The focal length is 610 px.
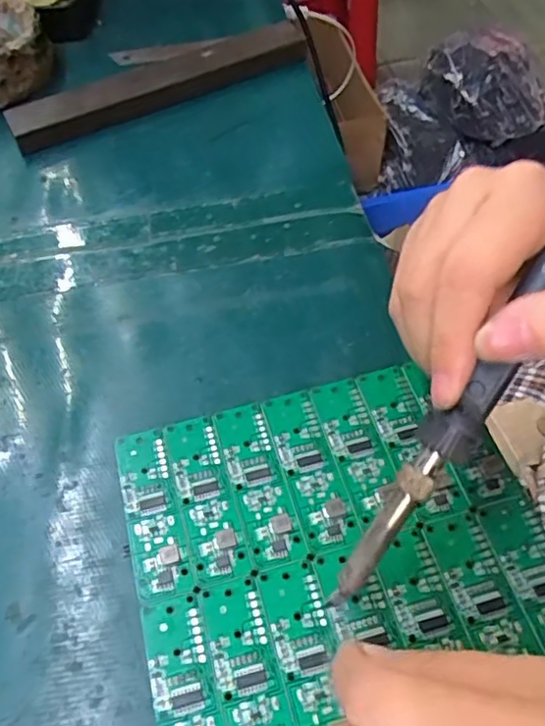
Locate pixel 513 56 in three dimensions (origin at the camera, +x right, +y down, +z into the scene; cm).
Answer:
(40.0, -51.2, 101.6)

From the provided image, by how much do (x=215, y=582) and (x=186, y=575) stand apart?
0.01 meters

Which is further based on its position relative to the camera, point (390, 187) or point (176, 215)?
point (390, 187)

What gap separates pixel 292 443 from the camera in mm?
255

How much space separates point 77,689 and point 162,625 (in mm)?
37

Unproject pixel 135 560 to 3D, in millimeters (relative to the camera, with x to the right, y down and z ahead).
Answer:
(-52, 74, 230)

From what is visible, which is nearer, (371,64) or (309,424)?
(309,424)

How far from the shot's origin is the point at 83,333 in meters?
0.30

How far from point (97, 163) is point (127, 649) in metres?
0.28

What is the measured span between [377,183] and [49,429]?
92.6cm

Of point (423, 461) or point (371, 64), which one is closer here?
point (423, 461)

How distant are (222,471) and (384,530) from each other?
7.2cm

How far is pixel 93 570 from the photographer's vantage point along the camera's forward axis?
23.9 cm

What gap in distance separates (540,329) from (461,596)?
0.333ft

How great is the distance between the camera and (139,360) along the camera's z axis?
29.1cm

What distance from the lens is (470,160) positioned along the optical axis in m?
1.06

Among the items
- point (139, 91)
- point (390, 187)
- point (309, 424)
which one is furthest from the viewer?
point (390, 187)

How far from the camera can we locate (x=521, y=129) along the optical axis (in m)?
0.99

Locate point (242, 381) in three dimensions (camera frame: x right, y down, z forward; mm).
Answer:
(-15, 8, 287)

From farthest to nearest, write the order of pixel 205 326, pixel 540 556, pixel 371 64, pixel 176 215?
pixel 371 64 → pixel 176 215 → pixel 205 326 → pixel 540 556

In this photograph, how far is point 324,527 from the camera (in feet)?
0.78

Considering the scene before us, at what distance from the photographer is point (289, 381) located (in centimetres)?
28.4

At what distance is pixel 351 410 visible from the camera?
0.26 meters
